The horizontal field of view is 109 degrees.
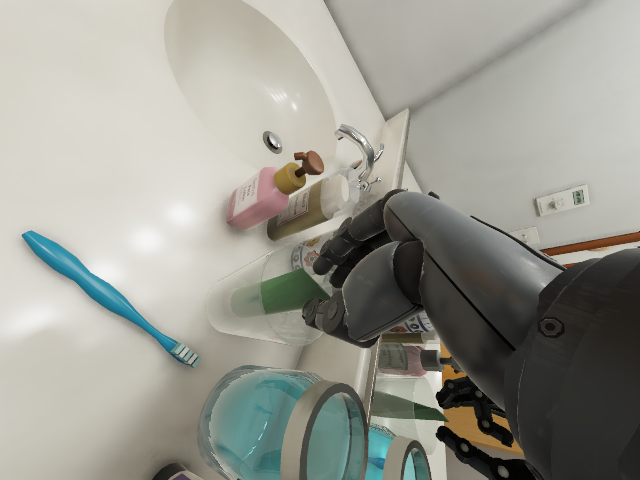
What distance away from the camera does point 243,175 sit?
1.064 ft

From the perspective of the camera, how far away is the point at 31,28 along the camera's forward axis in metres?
0.194

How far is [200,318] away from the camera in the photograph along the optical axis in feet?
0.761

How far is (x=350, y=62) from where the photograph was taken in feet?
2.821

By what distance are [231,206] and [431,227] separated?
24.7cm

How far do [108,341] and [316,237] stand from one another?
237 mm

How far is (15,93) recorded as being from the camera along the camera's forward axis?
177 millimetres

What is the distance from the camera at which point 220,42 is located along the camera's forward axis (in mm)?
476

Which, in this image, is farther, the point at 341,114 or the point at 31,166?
the point at 341,114

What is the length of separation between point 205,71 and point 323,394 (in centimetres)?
59.7

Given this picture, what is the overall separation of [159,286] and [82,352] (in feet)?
0.214

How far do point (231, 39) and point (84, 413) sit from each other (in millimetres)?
648

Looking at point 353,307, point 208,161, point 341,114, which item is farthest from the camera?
point 341,114

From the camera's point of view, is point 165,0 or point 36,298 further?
point 165,0

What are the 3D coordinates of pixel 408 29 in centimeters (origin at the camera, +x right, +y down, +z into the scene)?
(31.2, -74.2, 80.0)

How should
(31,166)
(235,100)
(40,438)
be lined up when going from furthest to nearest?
(235,100), (31,166), (40,438)

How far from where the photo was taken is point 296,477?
129 millimetres

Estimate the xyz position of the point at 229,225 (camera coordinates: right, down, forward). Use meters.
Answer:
(-0.113, -0.018, 0.282)

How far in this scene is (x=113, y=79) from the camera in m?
0.231

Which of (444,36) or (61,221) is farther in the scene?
(444,36)

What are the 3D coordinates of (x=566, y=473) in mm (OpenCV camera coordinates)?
(38, 36, 35)

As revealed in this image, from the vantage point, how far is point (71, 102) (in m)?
0.201

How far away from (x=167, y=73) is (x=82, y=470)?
1.254 ft
